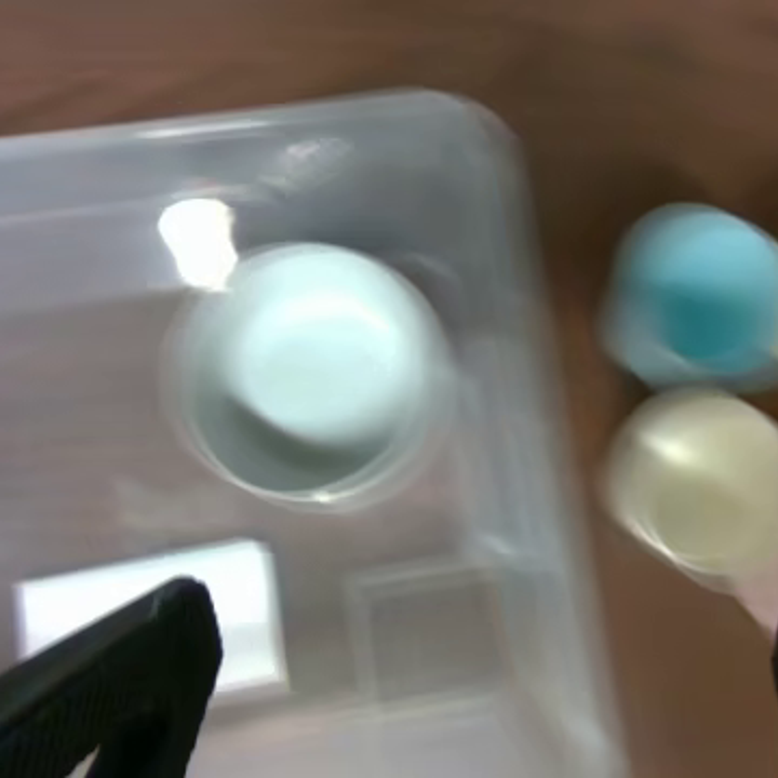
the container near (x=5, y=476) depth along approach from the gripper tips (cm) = 24
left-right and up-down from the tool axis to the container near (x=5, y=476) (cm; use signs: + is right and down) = [-25, 12]
